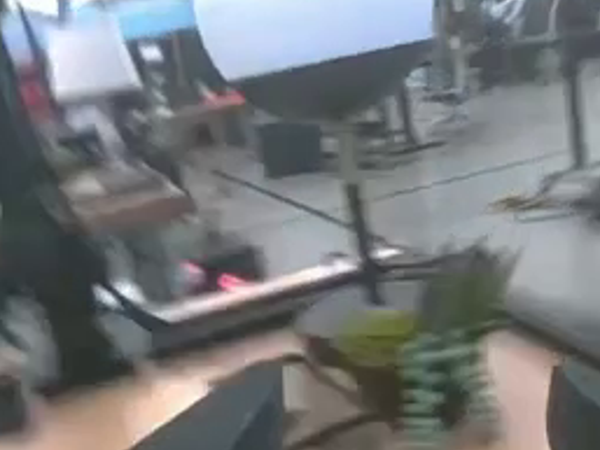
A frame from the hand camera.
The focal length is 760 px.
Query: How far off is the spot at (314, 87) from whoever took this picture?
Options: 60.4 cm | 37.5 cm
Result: 60.4 cm
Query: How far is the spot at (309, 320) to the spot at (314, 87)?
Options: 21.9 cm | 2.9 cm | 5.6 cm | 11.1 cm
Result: 21.9 cm
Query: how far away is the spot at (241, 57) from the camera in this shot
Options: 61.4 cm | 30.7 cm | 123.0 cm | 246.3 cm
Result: 61.4 cm
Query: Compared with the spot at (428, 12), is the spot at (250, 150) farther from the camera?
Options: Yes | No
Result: Yes
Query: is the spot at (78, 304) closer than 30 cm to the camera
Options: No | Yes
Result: No
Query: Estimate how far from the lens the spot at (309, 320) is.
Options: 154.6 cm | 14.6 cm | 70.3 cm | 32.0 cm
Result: 70.3 cm
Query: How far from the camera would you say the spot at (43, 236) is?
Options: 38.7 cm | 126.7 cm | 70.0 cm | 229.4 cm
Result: 70.0 cm
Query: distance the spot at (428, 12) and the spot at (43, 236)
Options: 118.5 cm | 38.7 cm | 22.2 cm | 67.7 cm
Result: 38.7 cm
